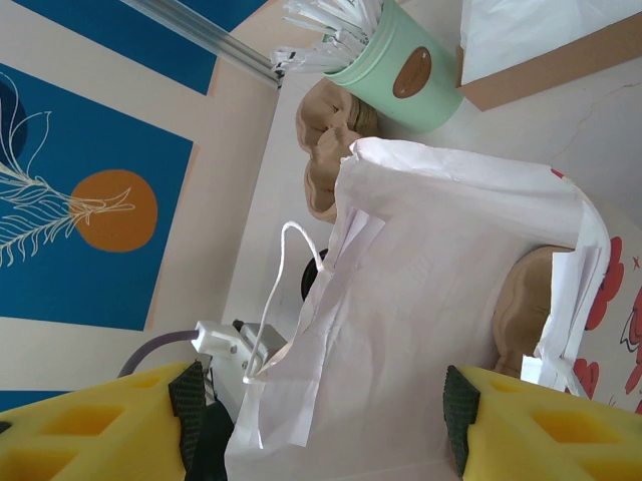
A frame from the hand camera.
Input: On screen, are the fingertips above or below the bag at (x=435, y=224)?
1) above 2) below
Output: 2
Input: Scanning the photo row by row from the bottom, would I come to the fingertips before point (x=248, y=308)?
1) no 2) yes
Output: 2
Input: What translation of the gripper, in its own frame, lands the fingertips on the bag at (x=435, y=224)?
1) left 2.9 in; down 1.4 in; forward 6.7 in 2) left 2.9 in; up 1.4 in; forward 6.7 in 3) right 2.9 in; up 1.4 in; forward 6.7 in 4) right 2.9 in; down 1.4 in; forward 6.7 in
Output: 4
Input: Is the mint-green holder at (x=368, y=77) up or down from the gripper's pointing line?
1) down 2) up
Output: 2
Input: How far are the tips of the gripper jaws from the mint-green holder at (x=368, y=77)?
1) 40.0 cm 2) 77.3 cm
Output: 1
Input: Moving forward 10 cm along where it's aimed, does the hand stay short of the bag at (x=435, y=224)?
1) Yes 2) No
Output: 1
